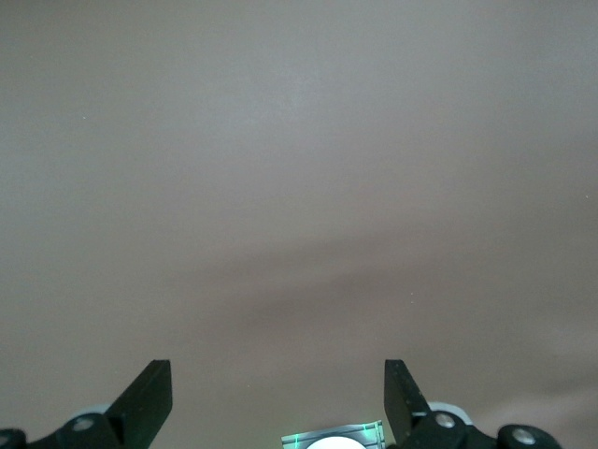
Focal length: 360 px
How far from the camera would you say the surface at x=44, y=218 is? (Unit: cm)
60 cm
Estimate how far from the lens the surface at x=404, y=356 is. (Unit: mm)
667 mm
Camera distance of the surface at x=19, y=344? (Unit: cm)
64 cm
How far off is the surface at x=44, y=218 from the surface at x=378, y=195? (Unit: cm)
56 cm
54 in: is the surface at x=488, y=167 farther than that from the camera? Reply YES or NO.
NO
